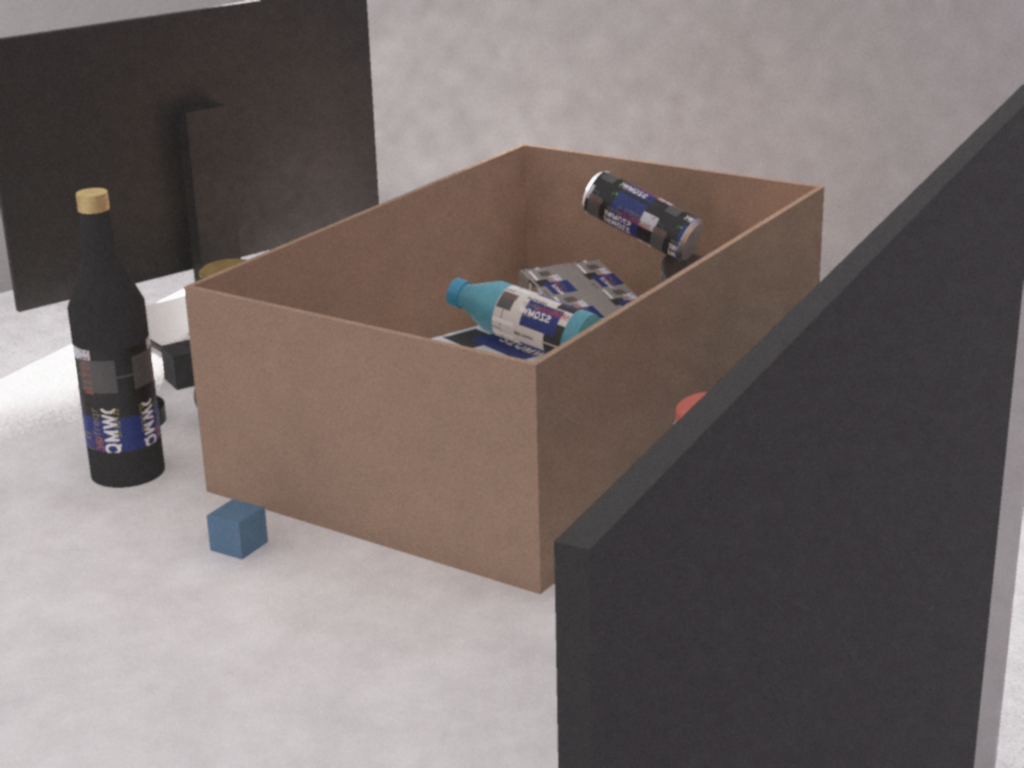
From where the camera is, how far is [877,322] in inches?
49.81

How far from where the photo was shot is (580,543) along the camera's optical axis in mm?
830

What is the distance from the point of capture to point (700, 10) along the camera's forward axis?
7.065 ft

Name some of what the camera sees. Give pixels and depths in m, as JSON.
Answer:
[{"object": "monitor", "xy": [183, 140], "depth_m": 1.993}]

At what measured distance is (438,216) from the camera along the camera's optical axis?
1897mm

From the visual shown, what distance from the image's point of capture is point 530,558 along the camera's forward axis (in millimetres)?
1445

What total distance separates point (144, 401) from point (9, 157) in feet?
1.348

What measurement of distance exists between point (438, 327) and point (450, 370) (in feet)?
1.722

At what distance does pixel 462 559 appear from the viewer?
4.894 feet

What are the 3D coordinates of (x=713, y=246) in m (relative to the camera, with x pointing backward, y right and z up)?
(-1.924, 0.237, 0.161)

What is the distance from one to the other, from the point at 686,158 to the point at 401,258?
55.7cm

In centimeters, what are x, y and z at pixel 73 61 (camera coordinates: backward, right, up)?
(-188.9, -50.6, 37.2)

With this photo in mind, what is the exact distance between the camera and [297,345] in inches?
59.62

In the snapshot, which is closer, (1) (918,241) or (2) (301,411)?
(1) (918,241)

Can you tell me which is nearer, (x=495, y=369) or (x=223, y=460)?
(x=495, y=369)

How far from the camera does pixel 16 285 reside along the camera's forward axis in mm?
1927

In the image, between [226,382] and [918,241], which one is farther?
[226,382]

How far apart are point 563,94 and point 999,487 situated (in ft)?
2.698
